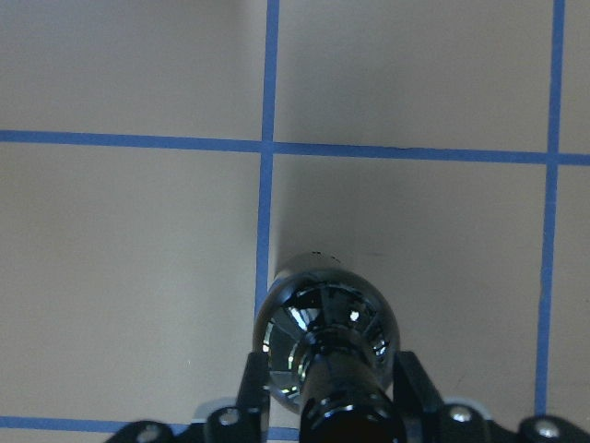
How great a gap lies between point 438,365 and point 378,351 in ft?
0.649

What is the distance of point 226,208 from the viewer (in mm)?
355

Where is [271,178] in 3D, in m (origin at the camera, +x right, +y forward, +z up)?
(-0.023, 0.355, 0.035)

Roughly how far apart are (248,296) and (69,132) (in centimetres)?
20.0

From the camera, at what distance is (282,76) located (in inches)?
13.93

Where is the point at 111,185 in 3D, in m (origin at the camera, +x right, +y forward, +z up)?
(-0.155, 0.352, 0.030)

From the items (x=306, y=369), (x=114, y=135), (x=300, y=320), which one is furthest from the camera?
(x=114, y=135)

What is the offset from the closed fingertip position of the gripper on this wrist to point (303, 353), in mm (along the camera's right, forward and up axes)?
(-10, 10, 5)

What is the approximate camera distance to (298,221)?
0.356m

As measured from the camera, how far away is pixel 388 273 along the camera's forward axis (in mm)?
358

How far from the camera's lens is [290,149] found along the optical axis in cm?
35.5

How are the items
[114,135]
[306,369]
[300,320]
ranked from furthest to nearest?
[114,135] → [300,320] → [306,369]

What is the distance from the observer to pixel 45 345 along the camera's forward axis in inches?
13.92

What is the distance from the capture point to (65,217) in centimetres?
35.2

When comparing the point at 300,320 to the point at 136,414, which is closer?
the point at 300,320

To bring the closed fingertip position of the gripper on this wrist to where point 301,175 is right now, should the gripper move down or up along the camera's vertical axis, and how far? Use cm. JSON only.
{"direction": "up", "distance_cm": 9.6}

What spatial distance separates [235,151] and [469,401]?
0.946 ft

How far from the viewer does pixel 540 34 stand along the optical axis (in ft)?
1.171

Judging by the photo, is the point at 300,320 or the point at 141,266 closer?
the point at 300,320

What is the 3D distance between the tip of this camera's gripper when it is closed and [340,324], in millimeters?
28

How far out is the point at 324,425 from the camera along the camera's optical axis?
10.9cm

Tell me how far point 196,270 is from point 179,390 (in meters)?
0.102

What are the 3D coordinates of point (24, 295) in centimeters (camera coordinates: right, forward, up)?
(-22.8, 35.3, -6.2)

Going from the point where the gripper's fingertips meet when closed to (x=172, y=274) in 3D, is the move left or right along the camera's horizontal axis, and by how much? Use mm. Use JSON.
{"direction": "left", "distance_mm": 117}

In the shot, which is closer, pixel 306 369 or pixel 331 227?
pixel 306 369

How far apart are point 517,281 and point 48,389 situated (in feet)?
1.325

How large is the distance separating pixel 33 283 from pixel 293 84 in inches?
10.69
